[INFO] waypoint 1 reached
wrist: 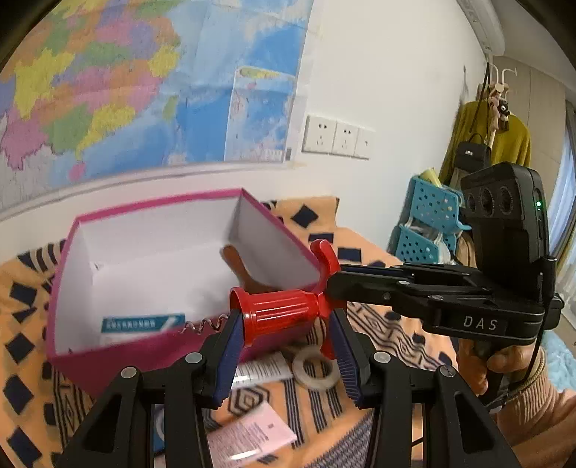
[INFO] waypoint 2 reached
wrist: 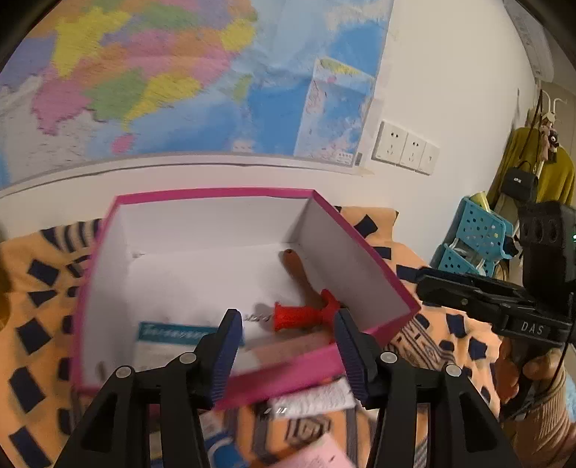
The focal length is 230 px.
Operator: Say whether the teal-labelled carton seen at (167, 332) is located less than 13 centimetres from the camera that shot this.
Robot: No.
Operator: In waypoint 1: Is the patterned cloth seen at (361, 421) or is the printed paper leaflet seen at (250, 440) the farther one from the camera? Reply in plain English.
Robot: Ranking the patterned cloth seen at (361, 421) and the printed paper leaflet seen at (250, 440) by depth, the farther comes out as the patterned cloth.
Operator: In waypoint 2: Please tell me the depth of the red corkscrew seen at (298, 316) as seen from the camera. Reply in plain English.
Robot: Along the camera's viewing axis, the red corkscrew seen at (298, 316) is 24.3 centimetres out.
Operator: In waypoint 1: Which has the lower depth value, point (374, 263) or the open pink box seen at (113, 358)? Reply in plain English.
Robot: The nearer to the camera, of point (374, 263) and the open pink box seen at (113, 358), is the open pink box seen at (113, 358).
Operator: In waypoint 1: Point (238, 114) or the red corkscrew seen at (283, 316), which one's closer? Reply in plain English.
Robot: Of the red corkscrew seen at (283, 316) and point (238, 114), nearest the camera position is the red corkscrew seen at (283, 316).
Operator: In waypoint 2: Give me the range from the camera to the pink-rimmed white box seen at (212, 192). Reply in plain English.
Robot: The depth at the pink-rimmed white box seen at (212, 192) is 29.0 centimetres.
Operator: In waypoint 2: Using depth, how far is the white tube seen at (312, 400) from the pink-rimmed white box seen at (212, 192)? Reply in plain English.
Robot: The distance of the white tube seen at (312, 400) from the pink-rimmed white box seen at (212, 192) is about 27.2 centimetres.
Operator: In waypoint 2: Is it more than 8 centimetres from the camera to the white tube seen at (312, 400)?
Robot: Yes.
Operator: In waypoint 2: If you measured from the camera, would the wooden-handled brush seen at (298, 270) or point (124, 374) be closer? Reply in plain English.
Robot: In the depth comparison of the wooden-handled brush seen at (298, 270) and point (124, 374), the closer one is point (124, 374).
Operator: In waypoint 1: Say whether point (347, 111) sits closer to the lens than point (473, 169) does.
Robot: Yes.
